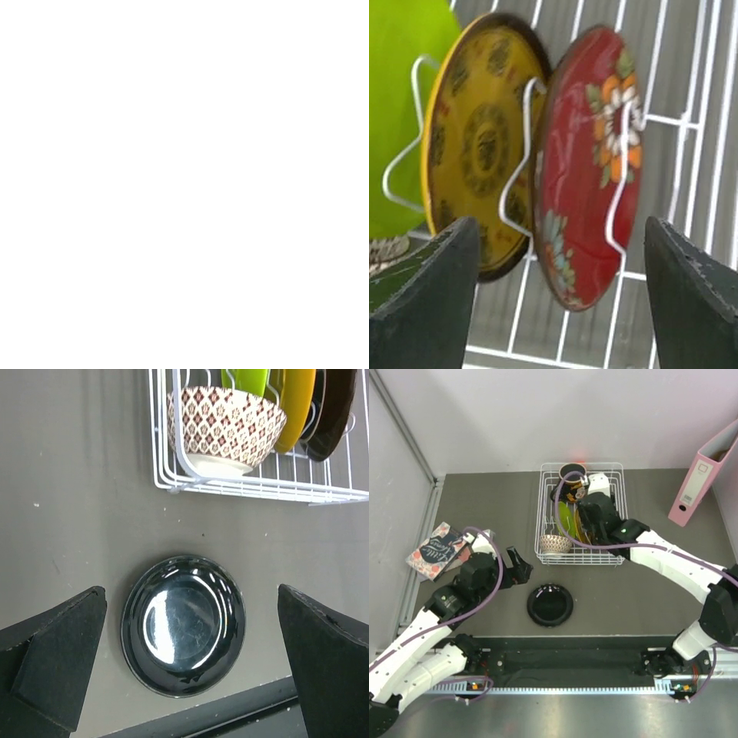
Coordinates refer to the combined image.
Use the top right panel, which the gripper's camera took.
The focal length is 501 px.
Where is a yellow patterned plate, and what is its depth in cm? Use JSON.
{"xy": [478, 136], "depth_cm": 27.1}
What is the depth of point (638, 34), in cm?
38.7
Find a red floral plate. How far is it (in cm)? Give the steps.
Position in the image: (592, 155)
Endpoints: (571, 311), (605, 27)
Size in pixels = √((605 − 571)² + (311 − 27)²) = 286 px
True size ≈ 15.2 cm
Depth = focal length × true size ÷ size in pixels = 501 × 15.2 ÷ 286 = 26.6 cm
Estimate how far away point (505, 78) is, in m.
0.286
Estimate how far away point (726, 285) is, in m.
0.093
